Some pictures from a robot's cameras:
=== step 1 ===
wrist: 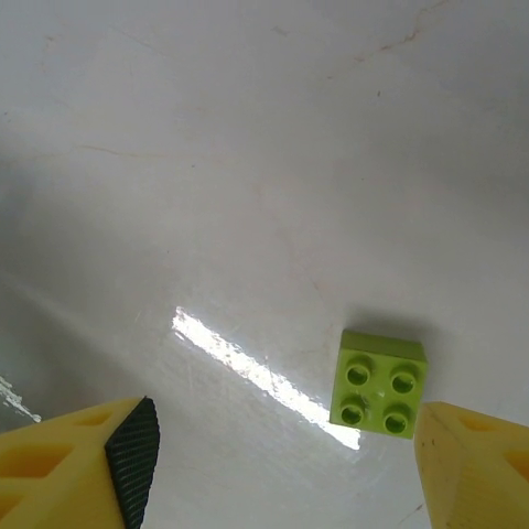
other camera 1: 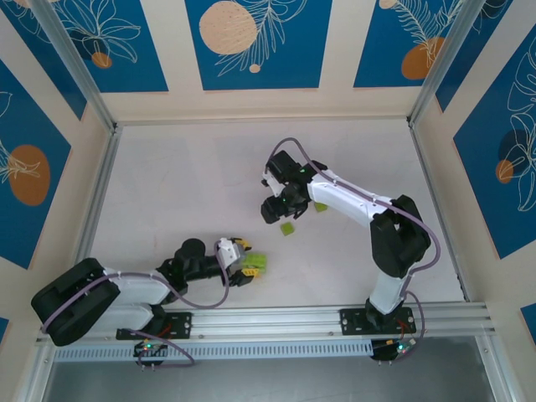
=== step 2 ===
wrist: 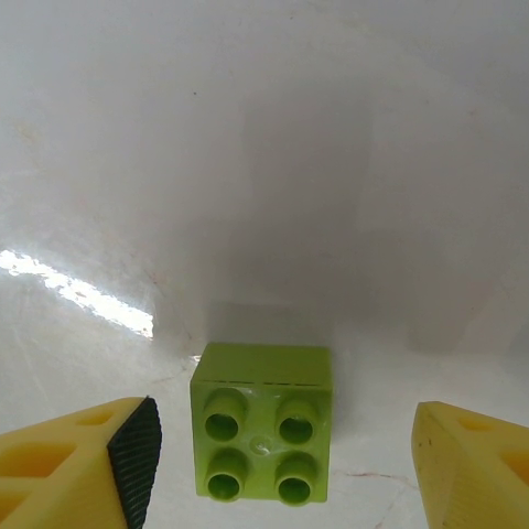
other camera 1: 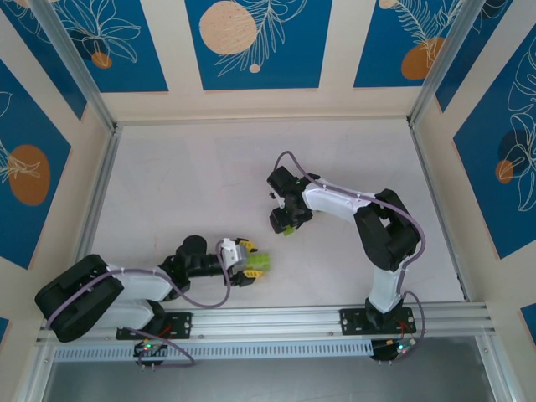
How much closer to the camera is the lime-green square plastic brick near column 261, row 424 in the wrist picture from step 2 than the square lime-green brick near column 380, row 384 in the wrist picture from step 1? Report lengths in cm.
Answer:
6.3 centimetres
